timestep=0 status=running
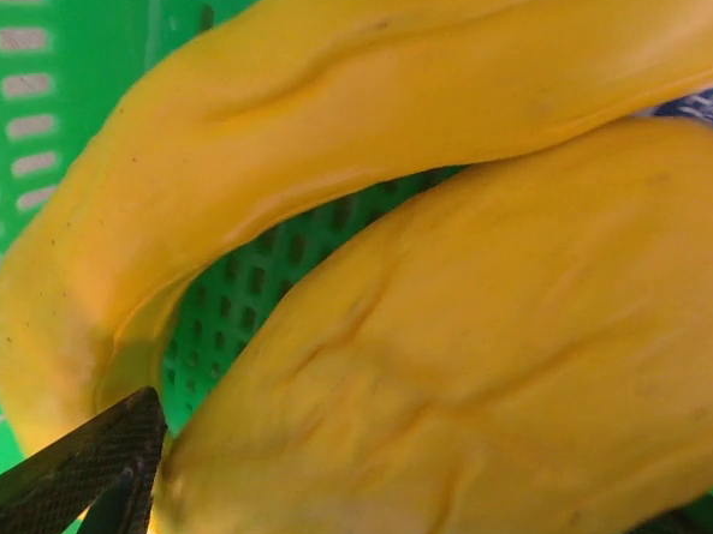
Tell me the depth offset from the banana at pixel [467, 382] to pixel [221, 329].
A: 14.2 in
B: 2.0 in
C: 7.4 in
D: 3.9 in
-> B: 2.0 in
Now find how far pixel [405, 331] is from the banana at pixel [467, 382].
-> 0.5 in.
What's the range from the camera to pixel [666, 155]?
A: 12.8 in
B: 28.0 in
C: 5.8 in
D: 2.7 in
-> D: 2.7 in
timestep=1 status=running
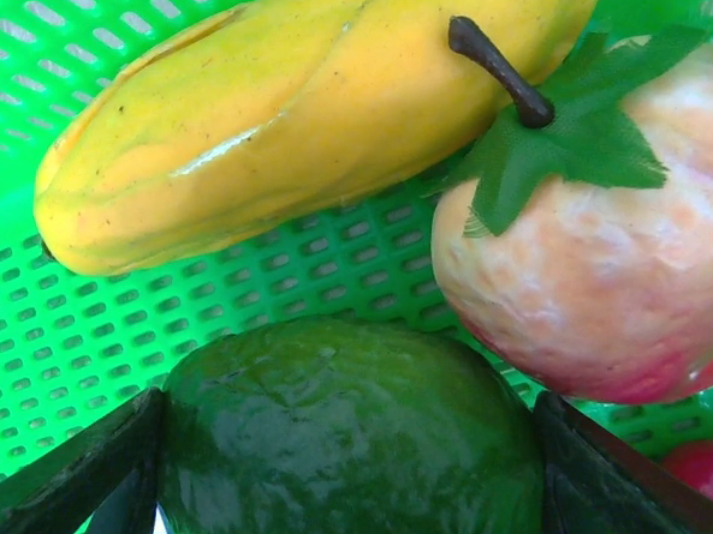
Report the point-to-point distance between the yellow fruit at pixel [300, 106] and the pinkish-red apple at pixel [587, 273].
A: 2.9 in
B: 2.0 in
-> B: 2.0 in
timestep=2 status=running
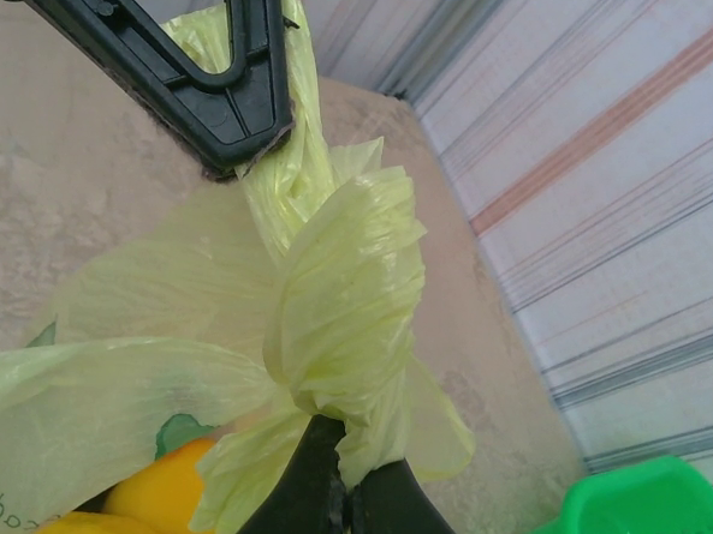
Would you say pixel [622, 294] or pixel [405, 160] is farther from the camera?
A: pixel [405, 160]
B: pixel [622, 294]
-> A: pixel [405, 160]
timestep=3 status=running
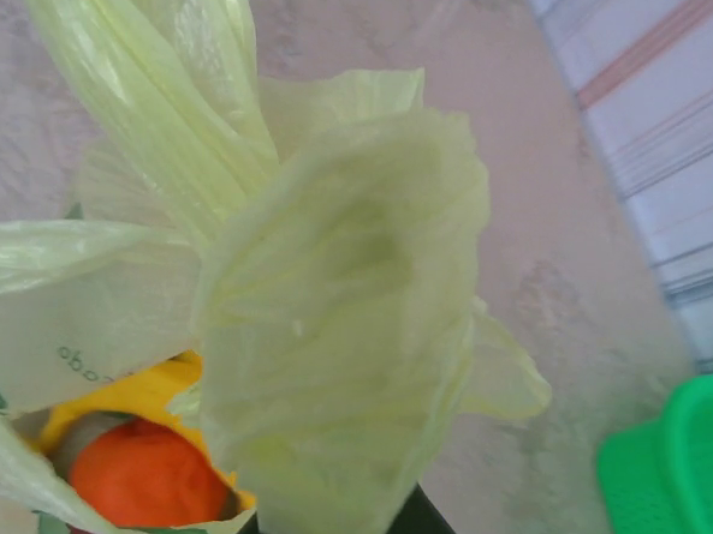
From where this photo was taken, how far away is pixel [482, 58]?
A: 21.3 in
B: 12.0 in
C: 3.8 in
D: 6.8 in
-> A: 21.3 in
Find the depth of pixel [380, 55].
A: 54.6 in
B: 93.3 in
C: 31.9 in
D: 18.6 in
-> D: 18.6 in
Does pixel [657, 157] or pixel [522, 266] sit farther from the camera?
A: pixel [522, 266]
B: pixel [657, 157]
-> B: pixel [657, 157]
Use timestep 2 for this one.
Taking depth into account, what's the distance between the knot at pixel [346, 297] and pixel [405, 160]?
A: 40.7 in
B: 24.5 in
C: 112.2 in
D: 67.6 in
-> B: 24.5 in
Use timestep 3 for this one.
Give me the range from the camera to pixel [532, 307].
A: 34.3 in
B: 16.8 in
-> B: 16.8 in
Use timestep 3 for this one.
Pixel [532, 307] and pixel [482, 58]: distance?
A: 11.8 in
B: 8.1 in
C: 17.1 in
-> A: 11.8 in
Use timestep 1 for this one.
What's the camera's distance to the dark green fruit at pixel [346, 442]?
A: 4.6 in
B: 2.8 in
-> B: 2.8 in
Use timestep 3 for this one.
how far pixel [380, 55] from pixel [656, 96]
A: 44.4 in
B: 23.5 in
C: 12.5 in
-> C: 12.5 in
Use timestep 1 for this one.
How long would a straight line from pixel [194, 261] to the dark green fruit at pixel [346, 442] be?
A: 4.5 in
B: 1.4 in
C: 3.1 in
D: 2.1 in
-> C: 3.1 in
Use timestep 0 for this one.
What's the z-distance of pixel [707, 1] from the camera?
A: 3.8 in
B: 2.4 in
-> B: 2.4 in
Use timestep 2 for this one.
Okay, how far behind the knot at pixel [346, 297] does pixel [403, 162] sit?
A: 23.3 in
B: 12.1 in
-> A: 23.3 in
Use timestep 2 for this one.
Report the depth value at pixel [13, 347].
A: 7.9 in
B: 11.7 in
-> B: 11.7 in
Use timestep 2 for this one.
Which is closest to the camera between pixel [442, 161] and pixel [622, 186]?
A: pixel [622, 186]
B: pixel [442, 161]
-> A: pixel [622, 186]
